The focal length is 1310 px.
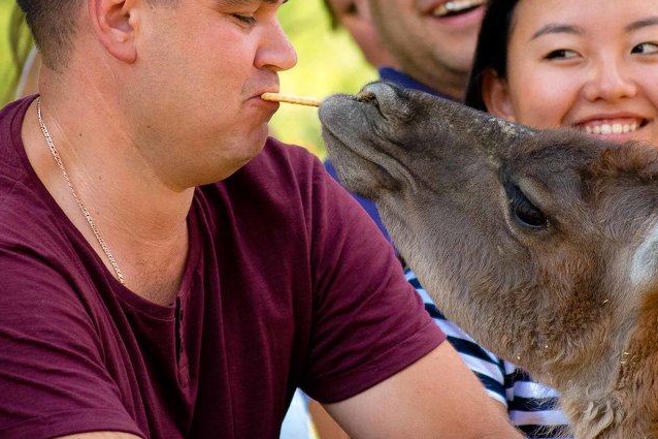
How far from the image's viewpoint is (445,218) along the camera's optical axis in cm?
338

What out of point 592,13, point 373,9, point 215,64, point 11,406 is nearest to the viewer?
point 11,406

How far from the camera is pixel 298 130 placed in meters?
12.9

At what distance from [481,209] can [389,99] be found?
0.38 meters

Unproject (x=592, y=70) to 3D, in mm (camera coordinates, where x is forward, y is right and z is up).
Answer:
(3687, 749, 422)

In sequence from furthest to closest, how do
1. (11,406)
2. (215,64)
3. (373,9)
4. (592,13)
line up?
(373,9) > (592,13) > (215,64) > (11,406)

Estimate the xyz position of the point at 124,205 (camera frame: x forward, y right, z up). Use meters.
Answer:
(3.02, -0.47, 0.03)

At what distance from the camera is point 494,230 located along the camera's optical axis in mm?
3283

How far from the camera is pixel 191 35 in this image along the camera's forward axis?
2949mm

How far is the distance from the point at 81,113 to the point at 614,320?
131cm

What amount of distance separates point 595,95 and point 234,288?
3.93 ft

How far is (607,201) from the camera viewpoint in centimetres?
308

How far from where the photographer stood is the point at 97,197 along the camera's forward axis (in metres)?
3.00

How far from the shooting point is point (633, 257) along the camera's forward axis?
2.91 metres

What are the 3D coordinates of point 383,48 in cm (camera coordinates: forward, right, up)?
(523, 22, 69)

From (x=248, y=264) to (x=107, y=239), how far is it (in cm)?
38

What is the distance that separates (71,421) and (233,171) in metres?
0.81

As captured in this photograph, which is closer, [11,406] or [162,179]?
[11,406]

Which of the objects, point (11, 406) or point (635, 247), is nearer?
point (11, 406)

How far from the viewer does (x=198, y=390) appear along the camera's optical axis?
3.11 m

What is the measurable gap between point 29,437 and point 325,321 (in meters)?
1.00

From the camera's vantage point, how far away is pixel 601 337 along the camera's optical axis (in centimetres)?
300
